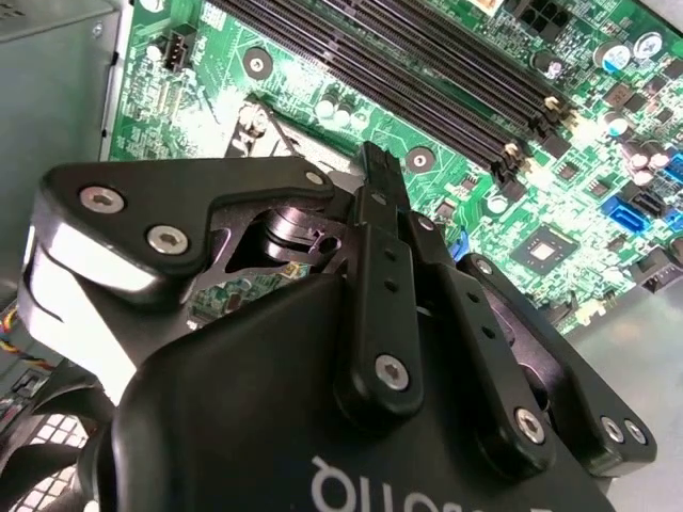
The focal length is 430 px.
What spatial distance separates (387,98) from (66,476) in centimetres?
20.7

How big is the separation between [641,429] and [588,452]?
0.79 inches

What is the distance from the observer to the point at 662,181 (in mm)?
165

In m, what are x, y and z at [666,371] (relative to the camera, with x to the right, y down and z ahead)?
(0.156, 0.056, 0.199)

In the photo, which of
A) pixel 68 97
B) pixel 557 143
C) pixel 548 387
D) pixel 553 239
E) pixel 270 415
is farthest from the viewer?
pixel 553 239

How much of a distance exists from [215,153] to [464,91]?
0.11 m

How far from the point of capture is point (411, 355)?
0.251 ft

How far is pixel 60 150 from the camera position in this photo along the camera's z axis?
7.08 inches

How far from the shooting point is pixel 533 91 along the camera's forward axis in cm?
14.9

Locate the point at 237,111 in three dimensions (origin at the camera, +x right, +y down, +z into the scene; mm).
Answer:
(-43, -60, 178)

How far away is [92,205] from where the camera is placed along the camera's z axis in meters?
0.07

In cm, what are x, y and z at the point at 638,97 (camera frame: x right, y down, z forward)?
(10.7, -5.6, 14.9)

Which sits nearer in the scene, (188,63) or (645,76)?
(645,76)

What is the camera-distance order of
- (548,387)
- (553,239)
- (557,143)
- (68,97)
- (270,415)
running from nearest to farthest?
1. (270,415)
2. (548,387)
3. (557,143)
4. (68,97)
5. (553,239)

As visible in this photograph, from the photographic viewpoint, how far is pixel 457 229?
0.20m

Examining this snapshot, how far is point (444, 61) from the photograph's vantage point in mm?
149

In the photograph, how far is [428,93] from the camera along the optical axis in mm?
156

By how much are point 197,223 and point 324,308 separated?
0.03m

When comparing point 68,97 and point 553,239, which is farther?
point 553,239

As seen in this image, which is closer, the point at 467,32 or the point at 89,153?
the point at 467,32

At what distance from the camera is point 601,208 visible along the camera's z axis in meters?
0.18

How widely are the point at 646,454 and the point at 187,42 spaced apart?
18.8cm
